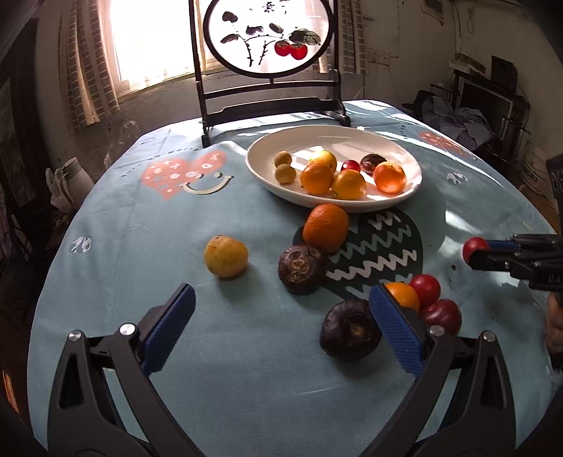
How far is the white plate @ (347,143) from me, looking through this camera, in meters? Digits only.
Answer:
0.379
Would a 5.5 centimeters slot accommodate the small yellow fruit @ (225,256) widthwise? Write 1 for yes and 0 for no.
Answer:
1
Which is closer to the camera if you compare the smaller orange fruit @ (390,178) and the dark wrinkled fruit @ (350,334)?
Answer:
dark wrinkled fruit
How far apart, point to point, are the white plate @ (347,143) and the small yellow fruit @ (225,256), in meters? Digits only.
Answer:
0.321
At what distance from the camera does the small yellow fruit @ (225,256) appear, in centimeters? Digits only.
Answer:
17.5
